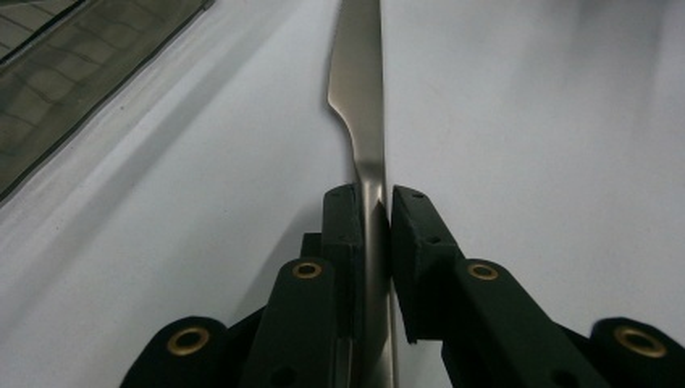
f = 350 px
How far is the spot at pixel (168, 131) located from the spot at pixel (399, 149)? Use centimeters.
8.0 centimeters.
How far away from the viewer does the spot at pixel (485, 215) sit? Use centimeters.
11.9 centimeters.
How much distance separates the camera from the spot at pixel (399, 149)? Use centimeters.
12.4 centimeters.
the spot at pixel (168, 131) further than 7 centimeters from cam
Yes.
